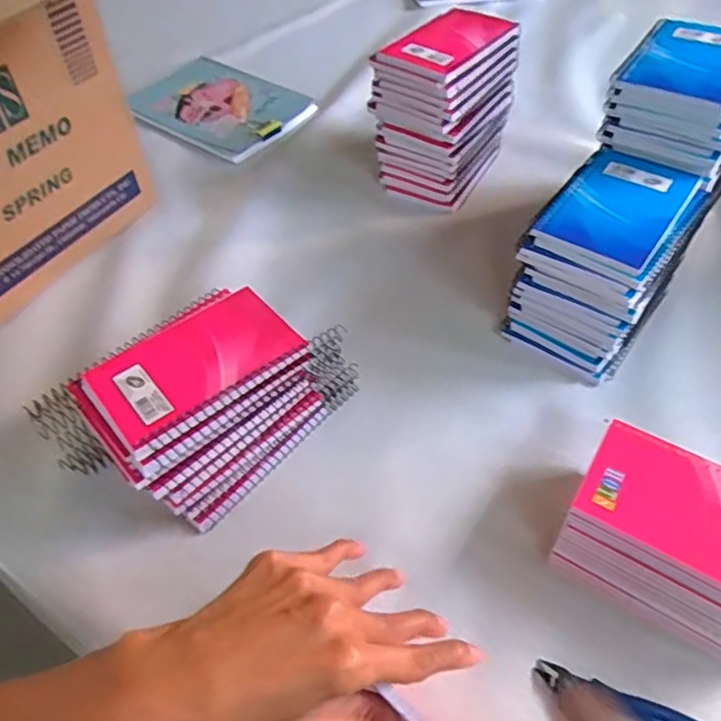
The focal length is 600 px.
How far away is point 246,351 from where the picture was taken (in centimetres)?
40.6

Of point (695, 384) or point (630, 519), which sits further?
point (695, 384)

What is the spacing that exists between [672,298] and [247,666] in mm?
470

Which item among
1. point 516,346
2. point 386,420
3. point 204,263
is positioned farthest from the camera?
point 204,263

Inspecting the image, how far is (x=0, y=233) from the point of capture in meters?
0.510

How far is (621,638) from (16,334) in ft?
1.786

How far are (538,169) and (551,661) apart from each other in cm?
53.2

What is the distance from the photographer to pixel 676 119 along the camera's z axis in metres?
0.464

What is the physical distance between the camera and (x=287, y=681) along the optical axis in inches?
9.87

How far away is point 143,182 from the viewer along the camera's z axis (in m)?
0.627

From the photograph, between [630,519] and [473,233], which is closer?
[630,519]

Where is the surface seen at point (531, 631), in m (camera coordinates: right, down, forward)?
(0.105, 0.166, 0.368)

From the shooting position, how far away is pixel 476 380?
49.7 centimetres

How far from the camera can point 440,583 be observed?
38.1cm

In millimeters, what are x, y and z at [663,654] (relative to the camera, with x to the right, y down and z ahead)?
(182, 177, 361)

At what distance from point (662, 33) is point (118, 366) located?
52.4 centimetres

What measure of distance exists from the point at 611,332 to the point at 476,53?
301 mm

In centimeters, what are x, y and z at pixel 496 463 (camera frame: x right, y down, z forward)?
(10.0, 7.6, 44.2)

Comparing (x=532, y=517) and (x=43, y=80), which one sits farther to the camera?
(x=43, y=80)

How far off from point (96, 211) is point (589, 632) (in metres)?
0.554

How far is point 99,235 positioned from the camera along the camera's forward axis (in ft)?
1.970

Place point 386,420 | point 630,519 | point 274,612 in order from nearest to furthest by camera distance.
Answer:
1. point 274,612
2. point 630,519
3. point 386,420

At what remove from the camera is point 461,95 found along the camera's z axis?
0.566m
